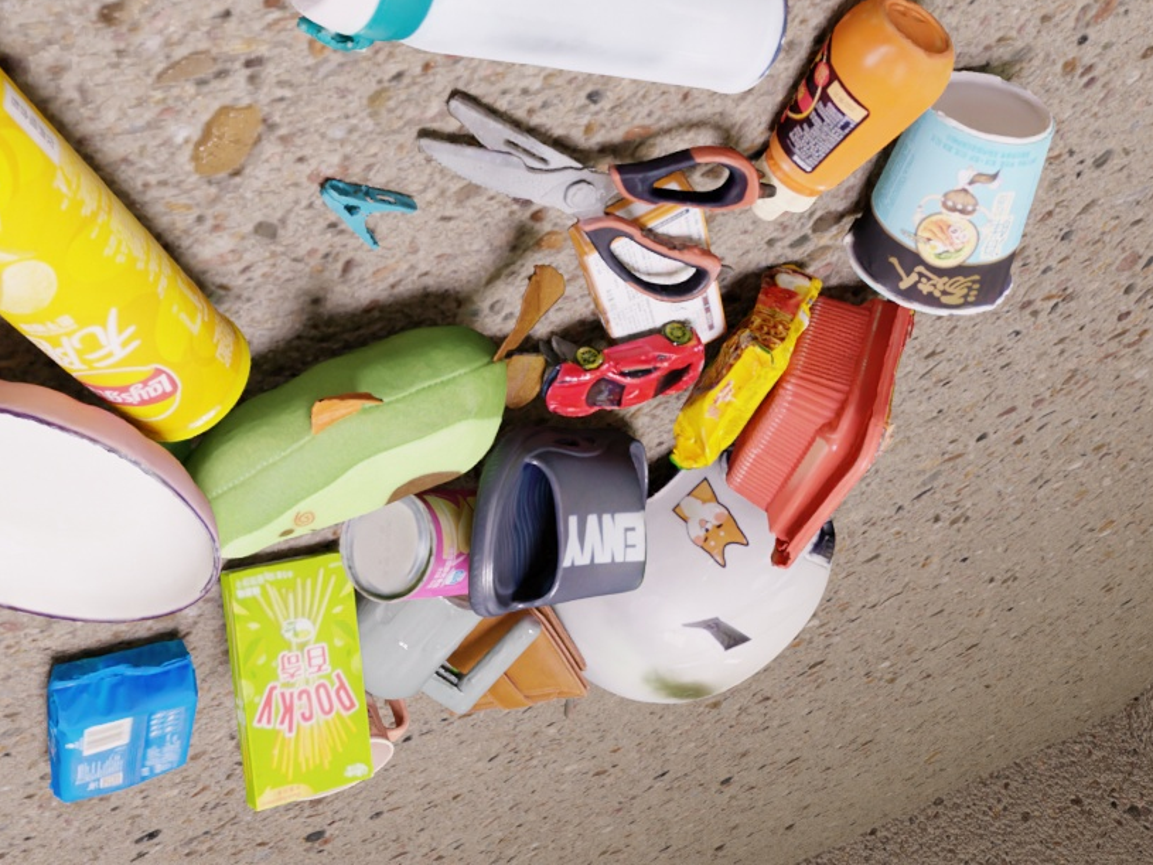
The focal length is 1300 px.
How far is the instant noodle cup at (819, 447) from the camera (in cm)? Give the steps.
Endpoints: (912, 313), (772, 554)
Real span ≈ 19.6 cm
Apparent span = sqrt((912 - 772)^2 + (554 - 313)^2) = 279 px
Distance = focal length * real span / apparent span = 1300 * 19.6 / 279 = 91.3 cm
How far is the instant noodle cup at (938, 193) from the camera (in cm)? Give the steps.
Endpoints: (1018, 85), (907, 307)
Real span ≈ 15.2 cm
Apparent span = sqrt((1018 - 907)^2 + (307 - 85)^2) = 248 px
Distance = focal length * real span / apparent span = 1300 * 15.2 / 248 = 79.7 cm
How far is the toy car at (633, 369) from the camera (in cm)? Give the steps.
Endpoints: (541, 395), (705, 350)
Real span ≈ 10.6 cm
Apparent span = sqrt((705 - 541)^2 + (395 - 350)^2) = 170 px
Distance = focal length * real span / apparent span = 1300 * 10.6 / 170 = 81.1 cm
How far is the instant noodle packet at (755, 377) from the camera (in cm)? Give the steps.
Endpoints: (804, 270), (679, 469)
Real span ≈ 15.8 cm
Apparent span = sqrt((804 - 679)^2 + (469 - 270)^2) = 235 px
Distance = focal length * real span / apparent span = 1300 * 15.8 / 235 = 87.4 cm
